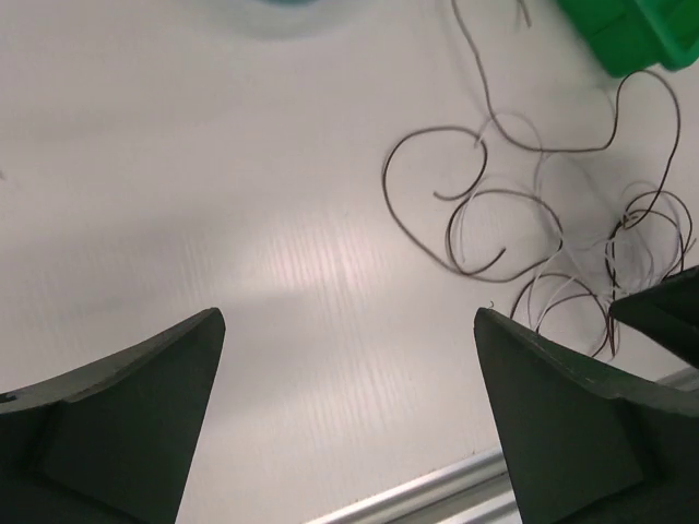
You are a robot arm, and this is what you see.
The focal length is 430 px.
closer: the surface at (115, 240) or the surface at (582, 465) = The surface at (582, 465)
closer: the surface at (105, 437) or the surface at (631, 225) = The surface at (105, 437)
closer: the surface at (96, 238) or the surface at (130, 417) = The surface at (130, 417)
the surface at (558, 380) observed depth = 0.090 m
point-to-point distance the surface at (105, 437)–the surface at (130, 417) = 0.009 m
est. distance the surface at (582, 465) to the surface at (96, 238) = 0.280 m
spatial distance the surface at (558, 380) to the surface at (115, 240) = 0.266 m
